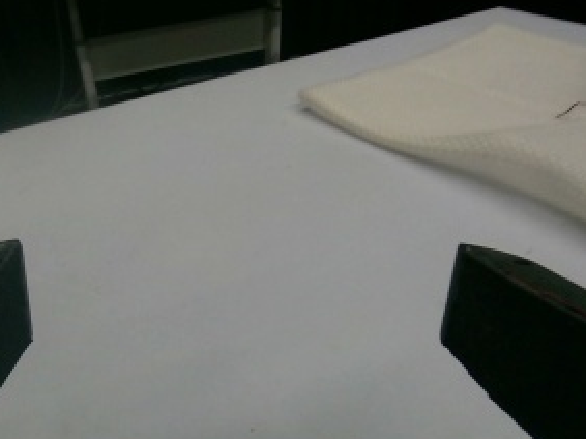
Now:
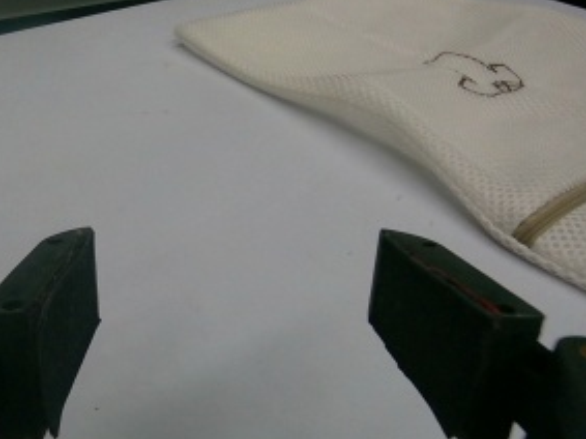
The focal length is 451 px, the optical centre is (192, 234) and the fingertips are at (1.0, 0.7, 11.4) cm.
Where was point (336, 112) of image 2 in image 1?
[481, 167]
